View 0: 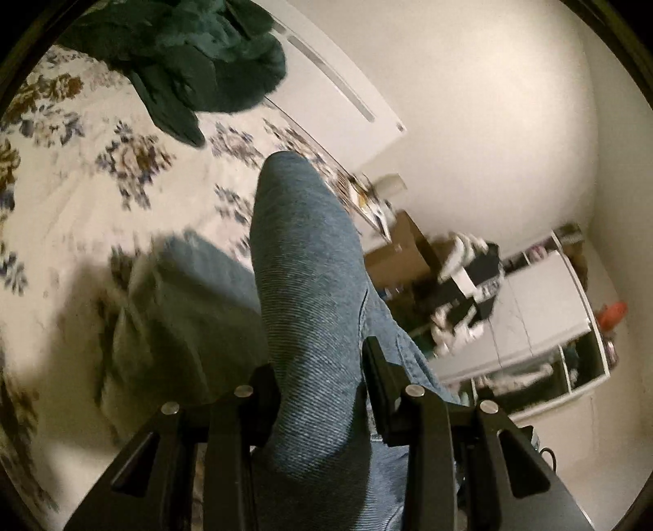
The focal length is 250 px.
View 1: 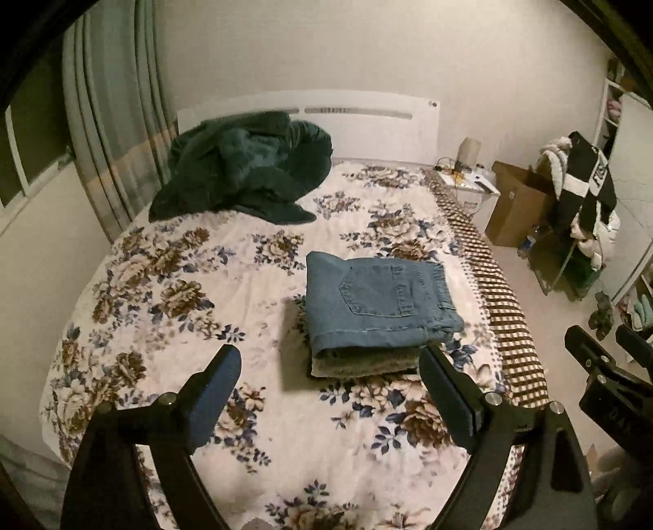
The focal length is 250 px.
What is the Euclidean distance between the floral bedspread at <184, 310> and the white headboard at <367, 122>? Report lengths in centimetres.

154.9

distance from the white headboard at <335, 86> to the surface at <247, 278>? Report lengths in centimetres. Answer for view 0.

136.0

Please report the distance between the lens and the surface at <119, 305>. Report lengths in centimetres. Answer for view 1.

69.8

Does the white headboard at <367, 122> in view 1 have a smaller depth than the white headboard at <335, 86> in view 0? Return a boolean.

False

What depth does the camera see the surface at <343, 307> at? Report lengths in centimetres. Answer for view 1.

48.3

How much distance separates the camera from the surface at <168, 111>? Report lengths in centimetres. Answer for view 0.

49.2

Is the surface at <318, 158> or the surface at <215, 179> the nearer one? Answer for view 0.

surface at <215, 179>

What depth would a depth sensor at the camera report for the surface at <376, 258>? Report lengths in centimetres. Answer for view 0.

200.4

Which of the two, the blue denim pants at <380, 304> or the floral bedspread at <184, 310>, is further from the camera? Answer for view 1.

floral bedspread

